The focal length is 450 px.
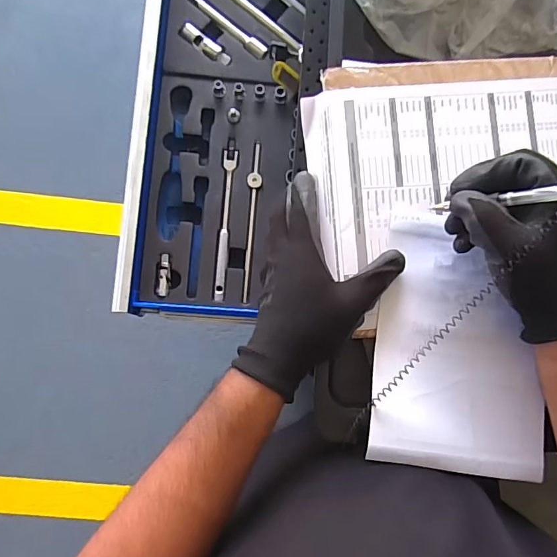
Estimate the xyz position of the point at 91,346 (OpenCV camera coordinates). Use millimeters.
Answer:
(-643, 237, 1561)

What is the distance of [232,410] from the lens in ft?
1.074

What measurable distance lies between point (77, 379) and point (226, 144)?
1.281 meters

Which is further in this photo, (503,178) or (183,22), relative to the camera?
(183,22)

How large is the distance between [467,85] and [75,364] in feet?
4.971

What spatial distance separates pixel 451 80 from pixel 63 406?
1.588m

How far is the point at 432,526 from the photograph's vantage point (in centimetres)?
26.4

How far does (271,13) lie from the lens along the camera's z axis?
61.4 centimetres

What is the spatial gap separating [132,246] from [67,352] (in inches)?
48.14

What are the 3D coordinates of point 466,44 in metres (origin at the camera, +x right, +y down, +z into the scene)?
(0.195, -0.241, 0.470)

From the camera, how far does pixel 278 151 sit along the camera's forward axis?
0.567m

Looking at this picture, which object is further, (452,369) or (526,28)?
(526,28)

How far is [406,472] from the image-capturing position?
1.069 ft

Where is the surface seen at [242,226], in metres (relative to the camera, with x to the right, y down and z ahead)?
(-0.043, -0.062, 0.552)

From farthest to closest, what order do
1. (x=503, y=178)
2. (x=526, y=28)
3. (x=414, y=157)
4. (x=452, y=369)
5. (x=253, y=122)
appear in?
1. (x=253, y=122)
2. (x=526, y=28)
3. (x=414, y=157)
4. (x=452, y=369)
5. (x=503, y=178)

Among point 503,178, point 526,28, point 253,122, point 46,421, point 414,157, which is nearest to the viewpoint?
point 503,178

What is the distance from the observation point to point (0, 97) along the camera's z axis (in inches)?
64.27

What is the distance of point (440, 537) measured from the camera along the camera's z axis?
0.255 metres

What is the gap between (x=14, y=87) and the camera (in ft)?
5.344

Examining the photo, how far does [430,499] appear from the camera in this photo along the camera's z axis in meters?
0.293

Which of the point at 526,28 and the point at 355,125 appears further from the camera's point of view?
the point at 526,28

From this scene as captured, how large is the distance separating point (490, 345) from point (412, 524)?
0.165 m

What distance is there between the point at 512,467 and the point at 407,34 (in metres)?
0.423
